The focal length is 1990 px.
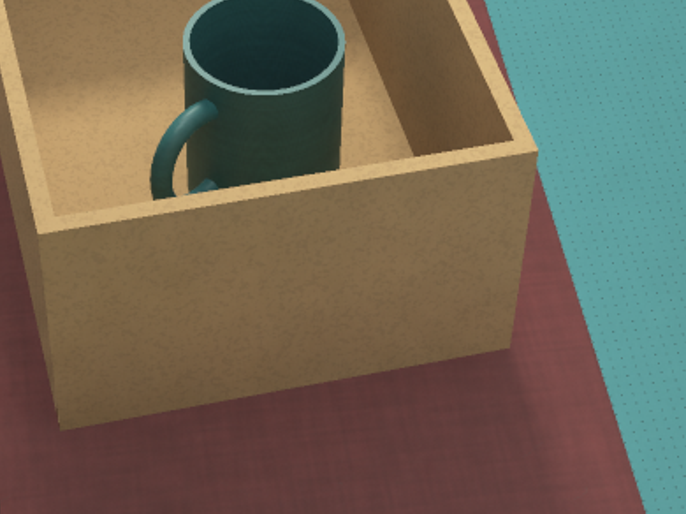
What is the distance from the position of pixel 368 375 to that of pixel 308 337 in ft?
0.138

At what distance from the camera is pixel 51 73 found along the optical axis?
98.7 cm

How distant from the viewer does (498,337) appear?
2.853 ft

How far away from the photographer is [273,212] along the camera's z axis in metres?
0.775

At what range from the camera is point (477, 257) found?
0.827m

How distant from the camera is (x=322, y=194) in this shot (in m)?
0.775

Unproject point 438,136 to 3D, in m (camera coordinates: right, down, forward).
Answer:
(0.043, -0.055, 0.904)

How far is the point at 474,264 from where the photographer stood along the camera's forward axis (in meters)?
0.830

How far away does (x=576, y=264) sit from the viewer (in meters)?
2.198

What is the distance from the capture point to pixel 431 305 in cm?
84.2

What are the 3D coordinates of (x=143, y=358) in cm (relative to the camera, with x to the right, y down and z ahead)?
(-8.2, 4.2, 81.7)

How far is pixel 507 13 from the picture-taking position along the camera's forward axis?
248.9 cm

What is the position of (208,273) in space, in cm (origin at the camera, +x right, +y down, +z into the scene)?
(-5.4, 0.7, 79.1)
